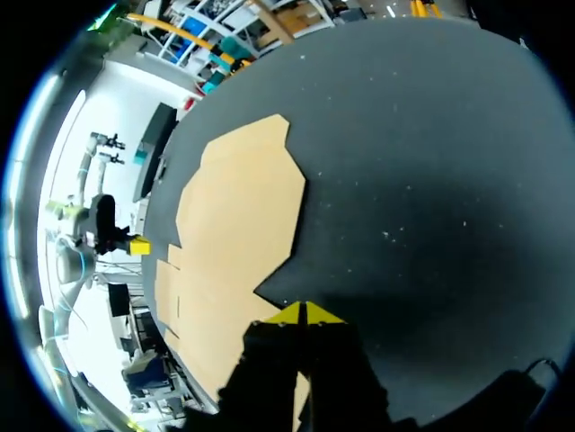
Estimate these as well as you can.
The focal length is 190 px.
Kindly provide the distance between the point at x=454, y=182 and the point at x=322, y=282. (in m) 0.111 metres
Estimate the distance from the camera to the point at x=247, y=178. (in m) 0.190 metres
I need to know if the point at x=218, y=252 is closer than 0.5 metres to the camera. (yes/no) yes
Pick the nearer of the point at x=391, y=301 and the point at x=322, y=282. the point at x=391, y=301
What's the camera depth reading for the point at x=454, y=182 in m? 0.085 metres
camera to the point at x=364, y=82 distance pls
(in m) 0.128 metres
Please tell me the depth of the point at x=444, y=132 as seen from the camera. (in m) 0.089 metres
Could you work out the distance between the point at x=444, y=132 and the point at x=364, y=82 in m? 0.091 metres
